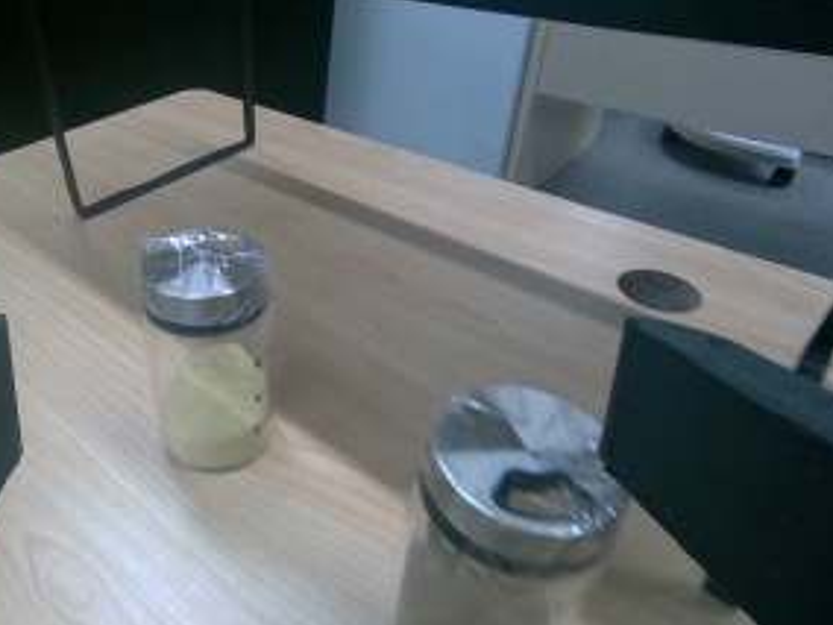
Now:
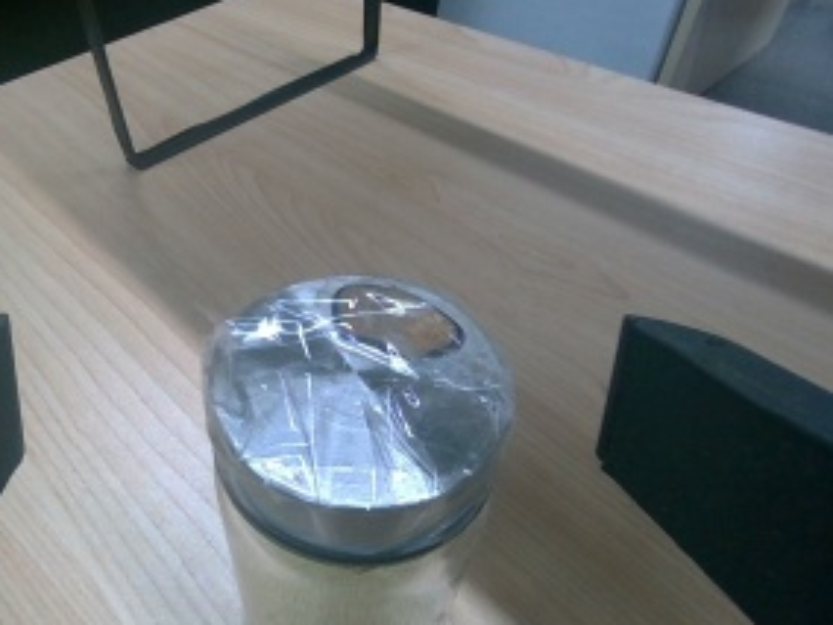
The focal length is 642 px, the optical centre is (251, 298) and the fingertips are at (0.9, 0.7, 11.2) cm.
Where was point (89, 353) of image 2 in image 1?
[60, 327]
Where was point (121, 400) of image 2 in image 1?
[84, 350]
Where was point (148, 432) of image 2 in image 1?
[102, 365]
